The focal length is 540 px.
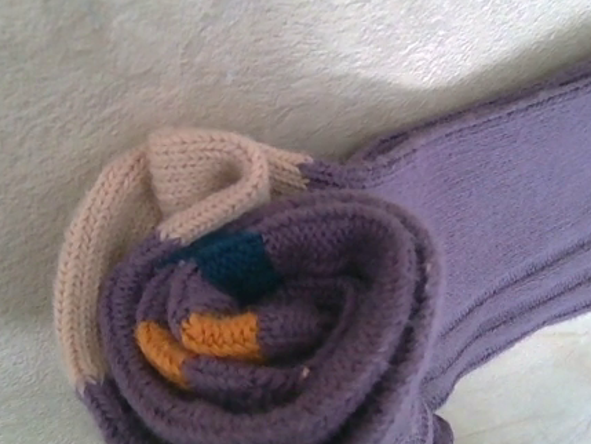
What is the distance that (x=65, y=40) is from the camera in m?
0.069

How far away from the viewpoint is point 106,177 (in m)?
0.078

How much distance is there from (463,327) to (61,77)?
0.357 feet

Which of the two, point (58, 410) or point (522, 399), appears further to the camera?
point (522, 399)

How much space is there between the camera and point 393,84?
0.100 meters

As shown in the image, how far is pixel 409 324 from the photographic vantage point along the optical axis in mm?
75

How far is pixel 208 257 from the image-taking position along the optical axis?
80 mm

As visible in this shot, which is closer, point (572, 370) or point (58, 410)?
point (58, 410)

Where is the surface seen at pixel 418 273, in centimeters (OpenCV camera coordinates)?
(1.7, 0.7, 7.7)

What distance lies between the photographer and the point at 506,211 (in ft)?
0.411

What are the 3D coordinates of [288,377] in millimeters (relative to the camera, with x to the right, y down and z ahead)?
(-1, 20, 69)

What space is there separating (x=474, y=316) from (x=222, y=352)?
8.4cm

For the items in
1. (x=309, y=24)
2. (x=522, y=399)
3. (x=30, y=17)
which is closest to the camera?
(x=30, y=17)

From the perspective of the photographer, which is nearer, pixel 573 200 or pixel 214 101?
pixel 214 101

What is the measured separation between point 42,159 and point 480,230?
93 mm

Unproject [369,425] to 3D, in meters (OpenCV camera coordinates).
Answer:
(0.009, 0.026, 0.067)

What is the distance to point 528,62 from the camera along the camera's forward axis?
11.6cm

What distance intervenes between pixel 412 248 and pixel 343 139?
3.1 centimetres

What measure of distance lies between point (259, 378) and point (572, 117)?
9.3 cm

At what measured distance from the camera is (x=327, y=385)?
68mm

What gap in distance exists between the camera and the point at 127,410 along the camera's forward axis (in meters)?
0.074

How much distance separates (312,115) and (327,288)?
31 mm

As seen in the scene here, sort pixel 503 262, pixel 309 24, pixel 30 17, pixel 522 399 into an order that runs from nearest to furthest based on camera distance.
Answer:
pixel 30 17 → pixel 309 24 → pixel 503 262 → pixel 522 399
